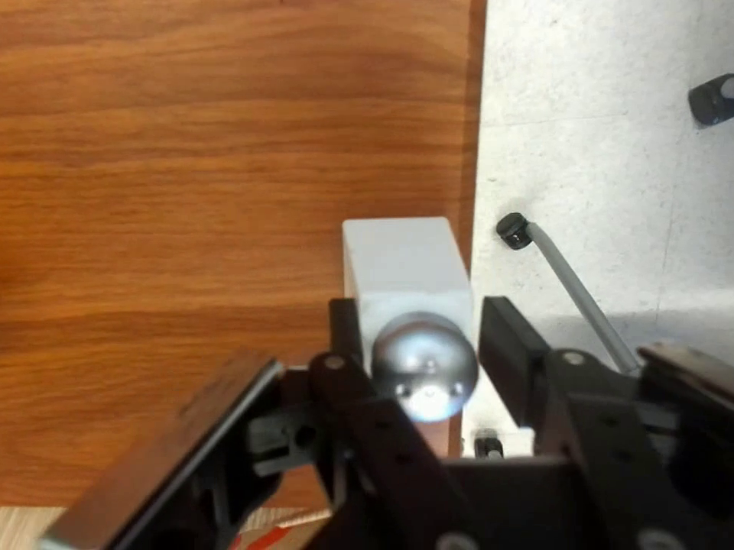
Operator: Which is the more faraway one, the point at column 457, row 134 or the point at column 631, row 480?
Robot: I'd go with the point at column 457, row 134.
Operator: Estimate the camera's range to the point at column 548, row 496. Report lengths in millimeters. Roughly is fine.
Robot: 91 mm from the camera.
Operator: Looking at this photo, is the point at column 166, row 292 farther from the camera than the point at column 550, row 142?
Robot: no
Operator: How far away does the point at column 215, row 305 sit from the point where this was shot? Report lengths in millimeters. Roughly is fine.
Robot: Roughly 207 mm from the viewpoint.
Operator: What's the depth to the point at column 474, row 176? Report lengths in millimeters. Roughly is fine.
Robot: I'd estimate 190 mm.
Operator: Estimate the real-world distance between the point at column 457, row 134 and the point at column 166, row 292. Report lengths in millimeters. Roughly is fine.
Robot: They're about 118 mm apart.
